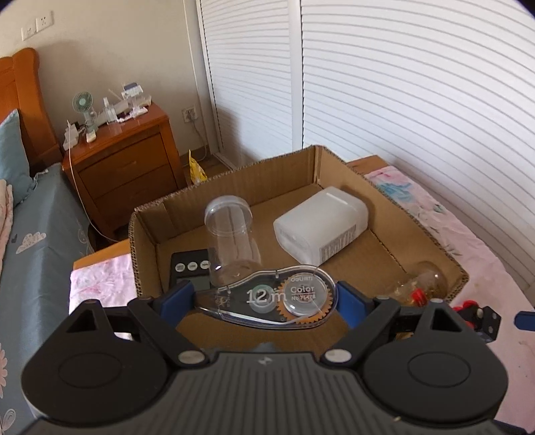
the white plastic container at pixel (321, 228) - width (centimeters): 6.4
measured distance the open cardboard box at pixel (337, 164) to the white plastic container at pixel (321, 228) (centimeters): 10.4
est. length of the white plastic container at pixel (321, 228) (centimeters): 9.4
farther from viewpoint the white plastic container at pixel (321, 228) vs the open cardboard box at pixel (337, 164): open cardboard box
